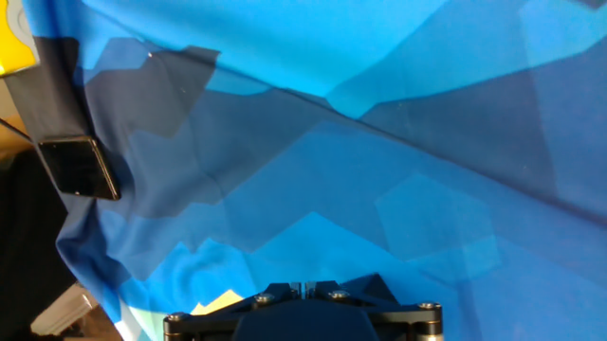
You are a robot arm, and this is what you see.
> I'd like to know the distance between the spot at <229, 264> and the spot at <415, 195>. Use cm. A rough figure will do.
about 23 centimetres
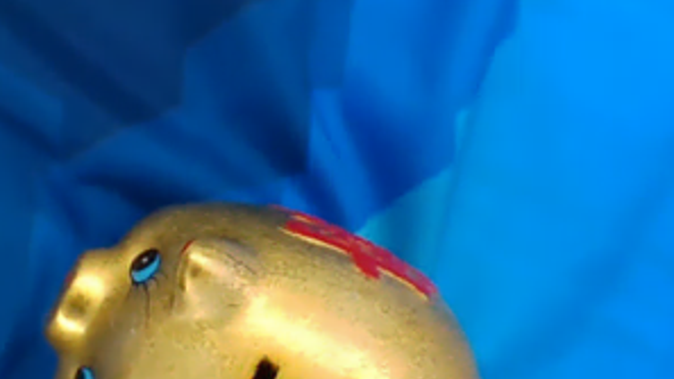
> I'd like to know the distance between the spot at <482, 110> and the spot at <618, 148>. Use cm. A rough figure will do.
about 6 centimetres
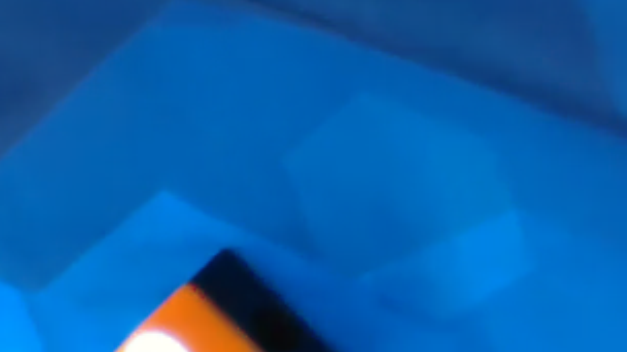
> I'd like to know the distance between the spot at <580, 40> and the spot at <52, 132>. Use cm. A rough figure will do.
about 22 centimetres
